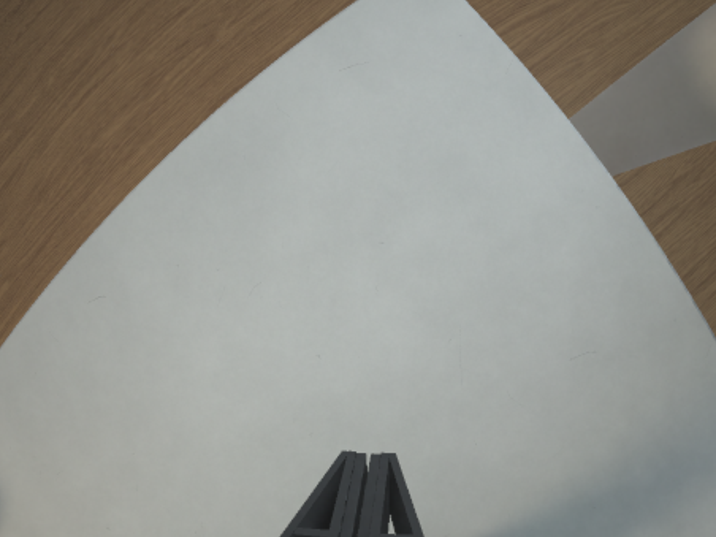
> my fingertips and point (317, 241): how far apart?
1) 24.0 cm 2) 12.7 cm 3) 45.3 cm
2)
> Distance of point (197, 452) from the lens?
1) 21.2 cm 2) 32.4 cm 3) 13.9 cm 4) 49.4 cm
1)
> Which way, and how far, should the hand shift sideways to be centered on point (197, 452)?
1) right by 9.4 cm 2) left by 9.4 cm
2)
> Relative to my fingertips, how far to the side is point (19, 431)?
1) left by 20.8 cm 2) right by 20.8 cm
1)
